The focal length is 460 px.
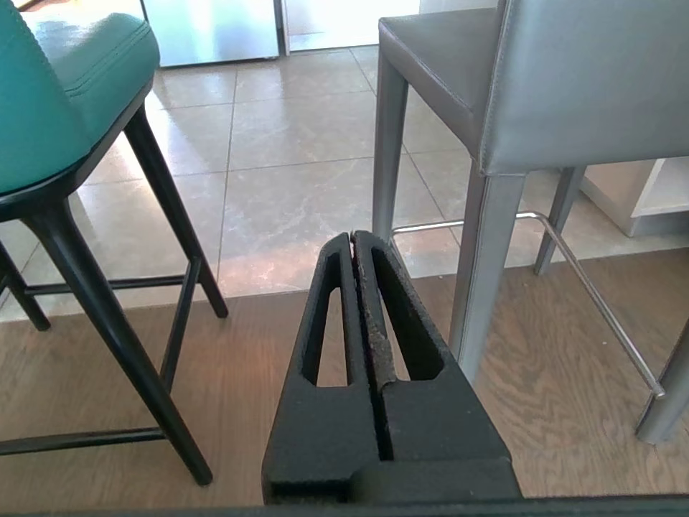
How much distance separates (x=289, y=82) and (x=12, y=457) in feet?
6.02

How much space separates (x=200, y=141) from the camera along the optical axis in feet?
5.66

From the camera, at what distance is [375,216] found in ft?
3.06

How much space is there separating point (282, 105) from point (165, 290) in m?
1.13

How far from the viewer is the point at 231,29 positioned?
2281 millimetres

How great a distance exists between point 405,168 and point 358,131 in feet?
1.02

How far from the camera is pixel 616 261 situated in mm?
1141

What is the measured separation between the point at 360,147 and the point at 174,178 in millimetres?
651

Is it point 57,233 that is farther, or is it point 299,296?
point 299,296

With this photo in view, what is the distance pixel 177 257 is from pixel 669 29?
1088 millimetres

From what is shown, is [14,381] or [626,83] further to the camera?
[14,381]

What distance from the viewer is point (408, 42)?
0.60m

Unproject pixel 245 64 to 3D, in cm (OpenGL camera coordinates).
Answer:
(-51.5, 99.9, -236.5)

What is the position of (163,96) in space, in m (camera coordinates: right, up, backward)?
(-0.834, 0.744, -2.081)

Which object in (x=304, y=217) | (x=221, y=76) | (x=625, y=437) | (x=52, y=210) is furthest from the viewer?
(x=221, y=76)

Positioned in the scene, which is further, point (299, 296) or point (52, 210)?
point (299, 296)

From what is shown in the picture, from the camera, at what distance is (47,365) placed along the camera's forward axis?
929 mm

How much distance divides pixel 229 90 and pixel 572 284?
1695 millimetres

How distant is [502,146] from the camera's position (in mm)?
408

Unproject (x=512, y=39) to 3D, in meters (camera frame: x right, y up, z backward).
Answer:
(0.125, 0.164, -0.352)

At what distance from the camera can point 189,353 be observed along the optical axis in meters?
0.96

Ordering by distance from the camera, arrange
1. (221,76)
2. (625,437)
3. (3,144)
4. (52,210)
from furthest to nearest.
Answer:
(221,76)
(625,437)
(52,210)
(3,144)

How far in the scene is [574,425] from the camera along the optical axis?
0.83m
